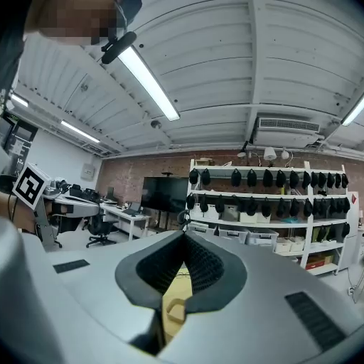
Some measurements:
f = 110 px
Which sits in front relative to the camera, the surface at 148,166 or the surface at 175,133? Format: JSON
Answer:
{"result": "surface at 175,133"}
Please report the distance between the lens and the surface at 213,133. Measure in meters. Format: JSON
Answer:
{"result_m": 2.40}
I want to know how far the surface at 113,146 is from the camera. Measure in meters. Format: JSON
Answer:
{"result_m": 3.46}
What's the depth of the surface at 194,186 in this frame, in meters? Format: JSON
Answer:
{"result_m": 2.20}
